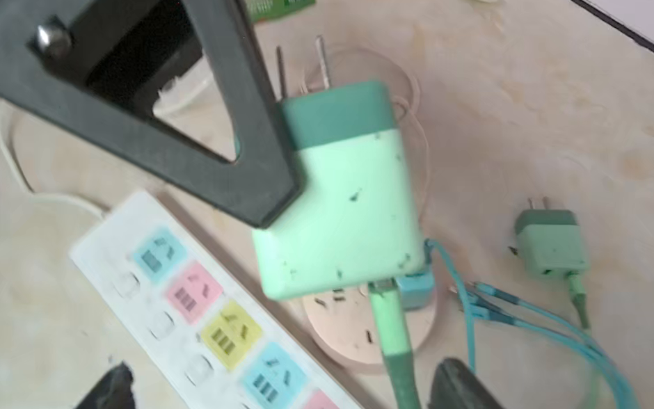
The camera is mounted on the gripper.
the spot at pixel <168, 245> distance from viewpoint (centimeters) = 37.6
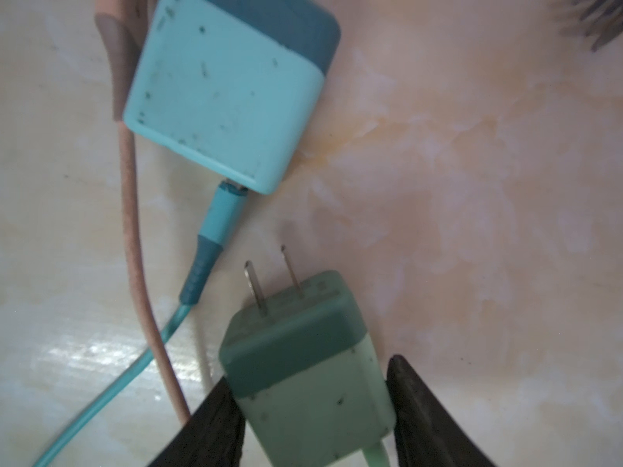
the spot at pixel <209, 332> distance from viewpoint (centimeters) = 9.7
